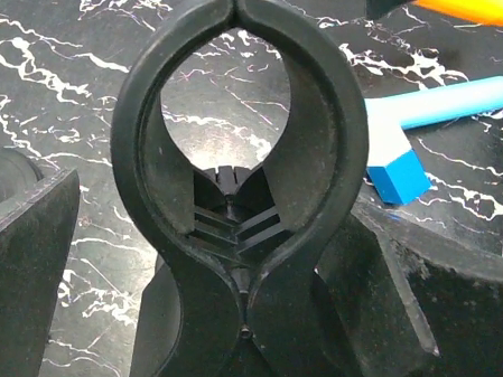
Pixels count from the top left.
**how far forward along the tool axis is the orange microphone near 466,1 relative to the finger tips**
around 10.6 inches

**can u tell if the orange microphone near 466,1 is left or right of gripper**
right

